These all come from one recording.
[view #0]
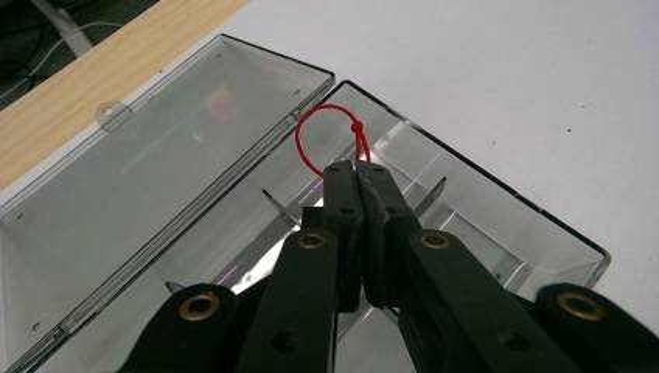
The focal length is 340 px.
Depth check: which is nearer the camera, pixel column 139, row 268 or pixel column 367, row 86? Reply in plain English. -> Pixel column 139, row 268, I think.
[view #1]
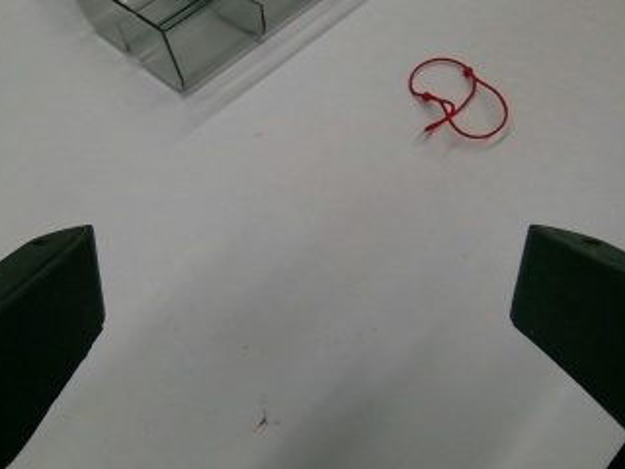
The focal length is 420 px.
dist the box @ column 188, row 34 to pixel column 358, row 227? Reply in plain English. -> That's roughly 130 millimeters.
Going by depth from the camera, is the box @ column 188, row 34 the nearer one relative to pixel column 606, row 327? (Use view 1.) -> no
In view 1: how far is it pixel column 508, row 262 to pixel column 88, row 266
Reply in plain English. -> It comes to 153 millimeters.
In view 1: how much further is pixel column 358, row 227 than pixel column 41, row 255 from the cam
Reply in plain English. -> 114 millimeters.
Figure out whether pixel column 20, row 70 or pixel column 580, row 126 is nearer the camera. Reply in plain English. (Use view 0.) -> Pixel column 580, row 126 is nearer the lens.
